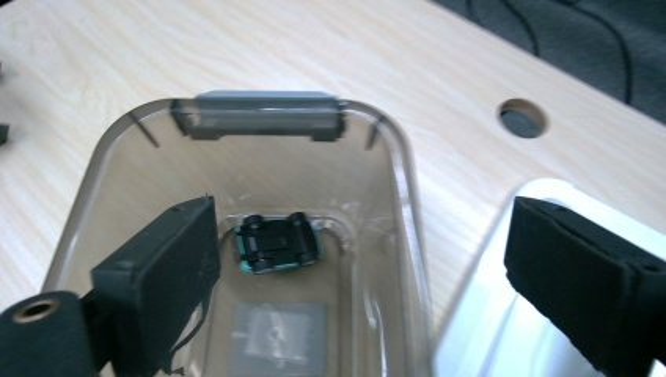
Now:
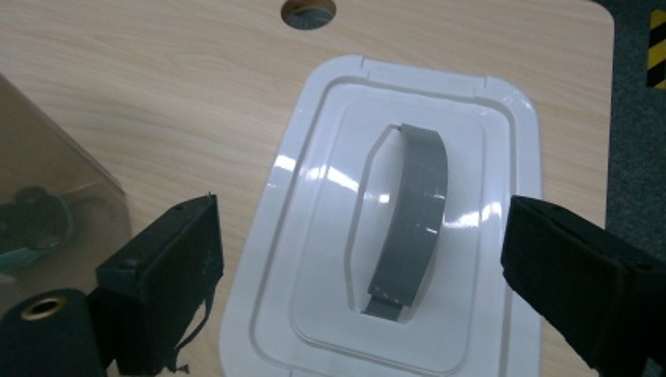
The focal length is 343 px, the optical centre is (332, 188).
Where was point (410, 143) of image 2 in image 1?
hidden
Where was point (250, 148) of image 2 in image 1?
[458, 231]
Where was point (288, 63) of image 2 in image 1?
[499, 163]
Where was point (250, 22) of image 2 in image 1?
[471, 112]
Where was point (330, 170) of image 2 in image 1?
hidden
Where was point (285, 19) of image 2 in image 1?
[499, 118]
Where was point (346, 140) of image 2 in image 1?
hidden
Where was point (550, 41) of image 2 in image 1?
out of view
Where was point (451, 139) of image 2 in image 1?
hidden
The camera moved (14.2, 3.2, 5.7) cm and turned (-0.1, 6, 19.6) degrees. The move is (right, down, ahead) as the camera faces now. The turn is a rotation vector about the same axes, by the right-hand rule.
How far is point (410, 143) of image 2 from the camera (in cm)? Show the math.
Same point in image 1: hidden, so can't triangulate
Depth ≈ 19.5 cm
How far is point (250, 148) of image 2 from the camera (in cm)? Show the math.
Same point in image 1: (458, 231)
Lens distortion: small
Corrected for the turn = (458, 231) rotated by (0.1, -6, -19.6) degrees = (426, 192)
Disparity in x = 426 - 250 = 176 px
Pixels from centre = 426 - 332 = 94 px
Depth = (focal length * move right - pixels from centre * move ahead) / disparity = (343 * 14.2 - 94 * 5.7) / 176 = (4870.6 - 535.8) / 176 = 4334.8 / 176 = 24.6 cm
